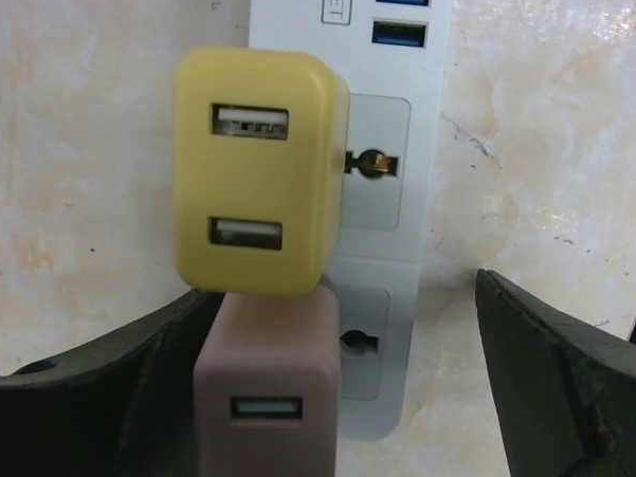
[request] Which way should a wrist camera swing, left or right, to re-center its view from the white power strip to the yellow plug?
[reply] left
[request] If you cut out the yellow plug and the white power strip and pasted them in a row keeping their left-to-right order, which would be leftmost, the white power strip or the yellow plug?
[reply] the yellow plug
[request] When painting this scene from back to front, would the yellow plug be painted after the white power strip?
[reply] yes
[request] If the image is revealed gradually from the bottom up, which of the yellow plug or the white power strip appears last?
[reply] the white power strip
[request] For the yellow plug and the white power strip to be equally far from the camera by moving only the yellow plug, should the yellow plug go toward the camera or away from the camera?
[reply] away from the camera
